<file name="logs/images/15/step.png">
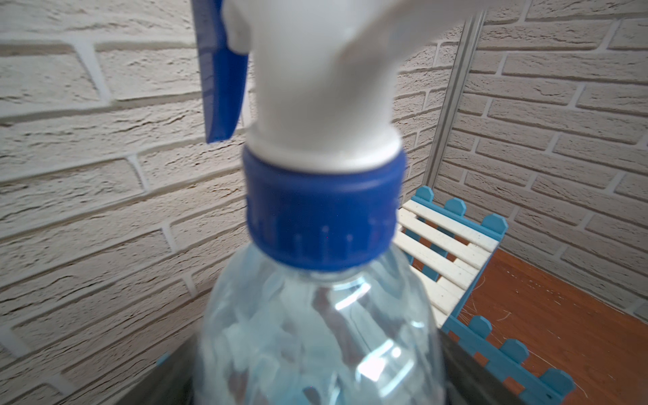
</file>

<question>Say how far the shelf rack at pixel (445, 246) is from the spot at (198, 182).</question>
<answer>30.1cm</answer>
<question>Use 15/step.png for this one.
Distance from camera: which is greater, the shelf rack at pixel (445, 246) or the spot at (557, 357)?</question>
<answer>the spot at (557, 357)</answer>
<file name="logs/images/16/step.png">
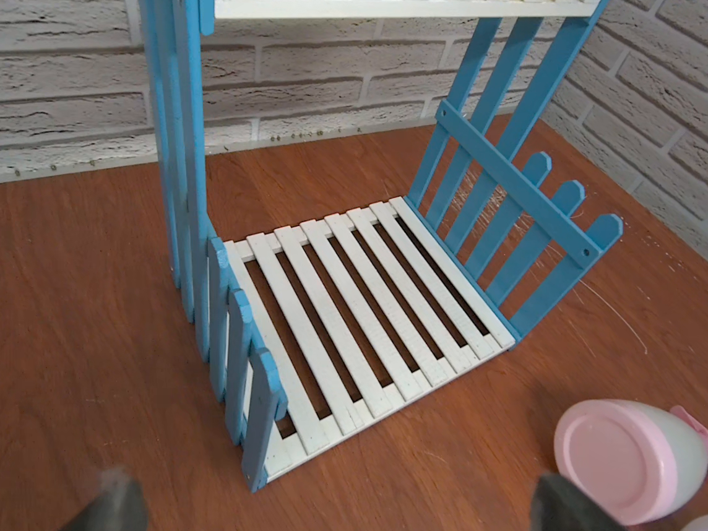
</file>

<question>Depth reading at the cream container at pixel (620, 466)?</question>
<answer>32.2cm</answer>
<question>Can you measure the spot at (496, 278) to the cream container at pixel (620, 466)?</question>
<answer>18.2cm</answer>
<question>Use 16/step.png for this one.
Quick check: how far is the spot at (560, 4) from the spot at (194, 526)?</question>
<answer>40.8cm</answer>
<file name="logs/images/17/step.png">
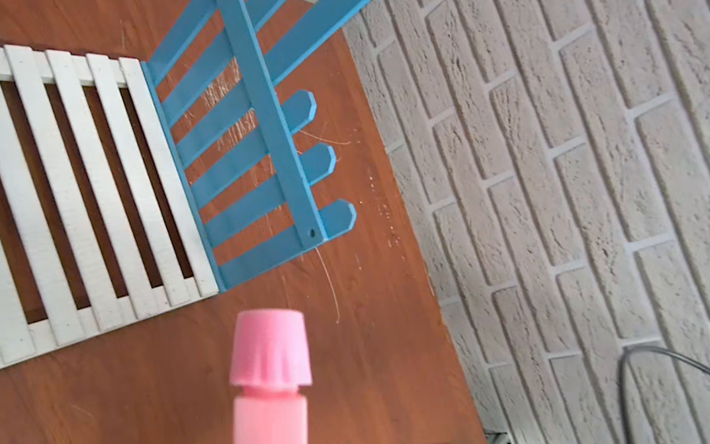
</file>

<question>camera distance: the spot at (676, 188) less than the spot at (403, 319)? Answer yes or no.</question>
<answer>yes</answer>
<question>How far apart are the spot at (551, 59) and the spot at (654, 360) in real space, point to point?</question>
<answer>39.2cm</answer>
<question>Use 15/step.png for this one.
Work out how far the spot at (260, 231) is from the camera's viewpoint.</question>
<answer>5.2cm</answer>
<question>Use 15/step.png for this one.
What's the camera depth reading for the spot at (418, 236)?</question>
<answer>23.9cm</answer>
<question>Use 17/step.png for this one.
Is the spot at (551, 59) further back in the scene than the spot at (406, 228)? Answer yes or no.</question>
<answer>no</answer>
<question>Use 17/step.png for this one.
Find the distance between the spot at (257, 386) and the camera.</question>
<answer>7.6cm</answer>
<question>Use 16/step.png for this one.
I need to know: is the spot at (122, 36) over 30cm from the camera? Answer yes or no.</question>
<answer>yes</answer>
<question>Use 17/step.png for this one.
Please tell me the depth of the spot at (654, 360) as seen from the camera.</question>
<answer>65.0cm</answer>
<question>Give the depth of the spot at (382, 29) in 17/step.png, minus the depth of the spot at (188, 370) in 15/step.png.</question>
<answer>68.0cm</answer>
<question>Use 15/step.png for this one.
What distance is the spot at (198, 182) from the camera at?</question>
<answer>30.4cm</answer>
